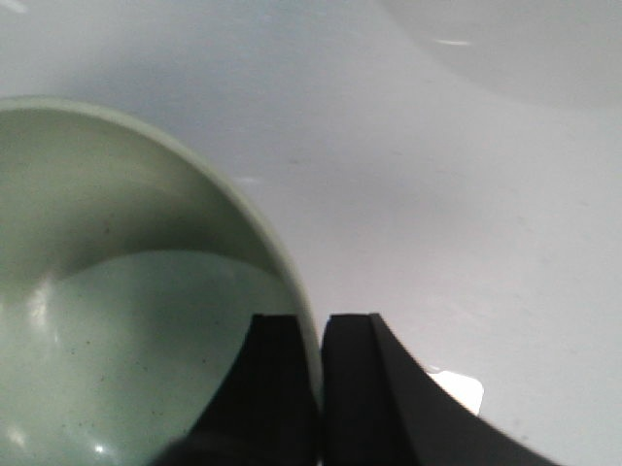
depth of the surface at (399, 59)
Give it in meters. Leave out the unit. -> 0.21
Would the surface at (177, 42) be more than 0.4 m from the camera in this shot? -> no
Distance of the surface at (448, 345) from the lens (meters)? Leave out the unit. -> 0.21
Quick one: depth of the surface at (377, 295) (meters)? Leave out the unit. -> 0.21
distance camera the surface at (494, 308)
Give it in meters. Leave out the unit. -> 0.21
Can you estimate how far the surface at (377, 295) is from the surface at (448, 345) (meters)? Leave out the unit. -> 0.04
